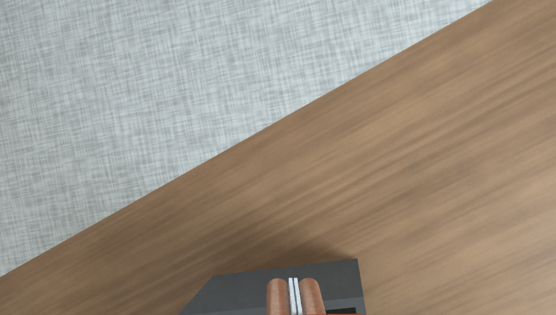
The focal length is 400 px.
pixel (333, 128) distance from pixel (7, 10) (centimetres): 26
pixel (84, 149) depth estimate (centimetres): 30
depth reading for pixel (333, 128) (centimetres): 27
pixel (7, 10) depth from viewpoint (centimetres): 31
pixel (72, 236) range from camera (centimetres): 31
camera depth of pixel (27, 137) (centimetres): 31
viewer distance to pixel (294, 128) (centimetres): 28
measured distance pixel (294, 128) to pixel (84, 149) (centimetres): 16
